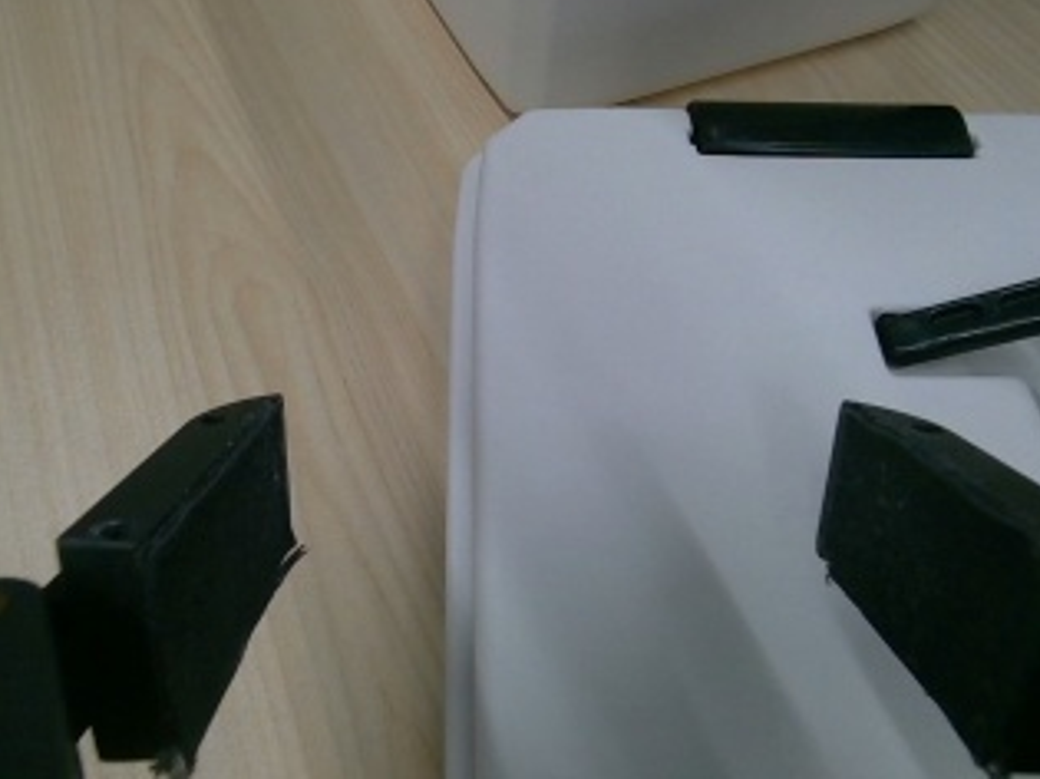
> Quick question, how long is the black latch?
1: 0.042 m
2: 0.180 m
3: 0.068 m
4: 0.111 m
3
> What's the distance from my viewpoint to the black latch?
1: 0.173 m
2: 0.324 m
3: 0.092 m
1
